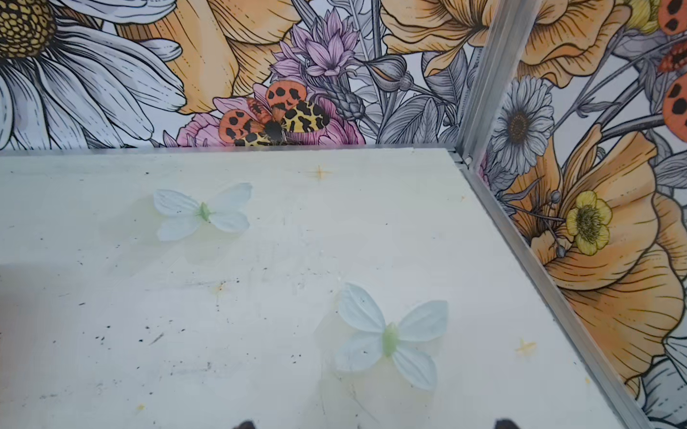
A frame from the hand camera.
What's the z-distance of the spot at (13, 282) from the camera, in centimeters? Leave out the unit.
29.7
The spot at (110, 344) is how far from the spot at (474, 219), in centimeters? Leave out the unit.
36.8
How far is the spot at (5, 31) from me, looking through this camera, in centimeters? Leave out the unit.
40.1
Depth estimate for the spot at (197, 370), please. [centimeters] Leave out the unit.
24.7
Does the spot at (242, 219) fall at a range of less than 17cm from the camera?
No.
Is the spot at (110, 344) or is the spot at (505, 43) the farther one from the camera?
spot at (505, 43)
